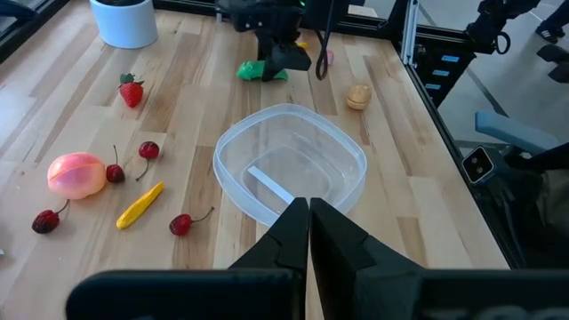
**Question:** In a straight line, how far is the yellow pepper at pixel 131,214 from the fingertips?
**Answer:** roughly 281 mm

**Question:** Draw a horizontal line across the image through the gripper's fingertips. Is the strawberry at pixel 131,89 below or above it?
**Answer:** The strawberry at pixel 131,89 appears above the gripper's fingertips in the image.

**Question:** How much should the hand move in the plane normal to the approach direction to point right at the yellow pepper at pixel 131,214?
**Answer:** It's 184 mm left and 107 mm down.

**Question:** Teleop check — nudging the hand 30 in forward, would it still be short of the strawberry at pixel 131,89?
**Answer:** nope

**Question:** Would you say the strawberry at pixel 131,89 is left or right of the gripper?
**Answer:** Looks like left.

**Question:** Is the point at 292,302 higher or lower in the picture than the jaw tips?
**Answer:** The point at 292,302 is lower in the picture.

